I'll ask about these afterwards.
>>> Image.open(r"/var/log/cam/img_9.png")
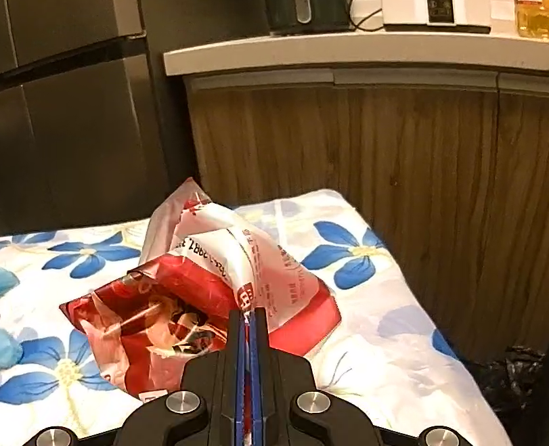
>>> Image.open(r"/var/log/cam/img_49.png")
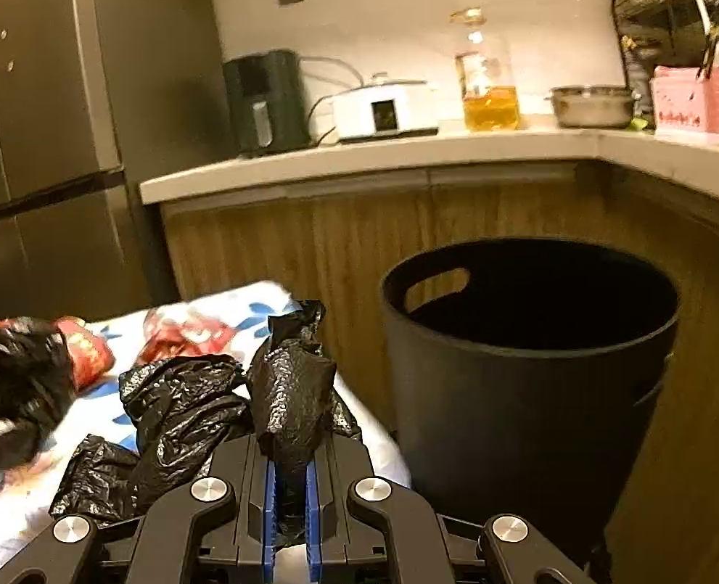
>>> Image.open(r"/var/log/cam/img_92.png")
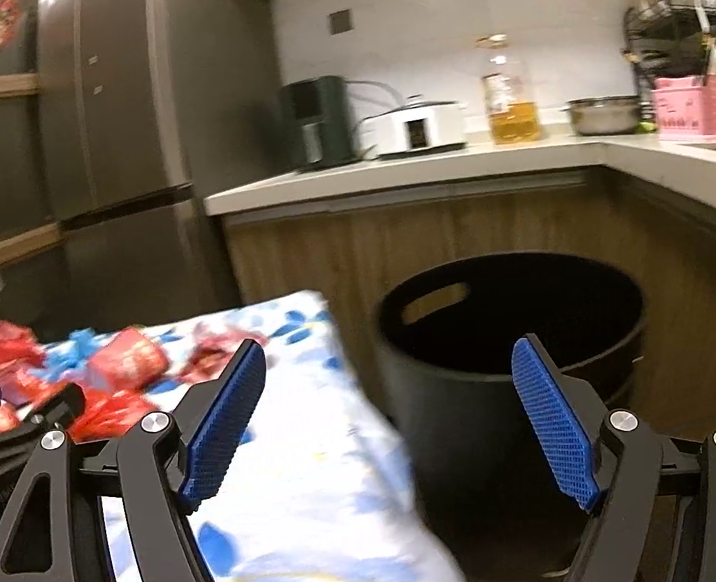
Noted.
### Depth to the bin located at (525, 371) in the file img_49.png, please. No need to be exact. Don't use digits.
two hundred six millimetres

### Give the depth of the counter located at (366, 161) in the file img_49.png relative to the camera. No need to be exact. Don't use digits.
eight hundred eighteen millimetres

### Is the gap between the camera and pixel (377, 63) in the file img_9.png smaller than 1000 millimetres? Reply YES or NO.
YES

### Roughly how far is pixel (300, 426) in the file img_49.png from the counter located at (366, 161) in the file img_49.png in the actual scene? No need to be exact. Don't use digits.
seven hundred sixty-nine millimetres

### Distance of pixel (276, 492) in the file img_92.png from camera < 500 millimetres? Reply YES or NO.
YES

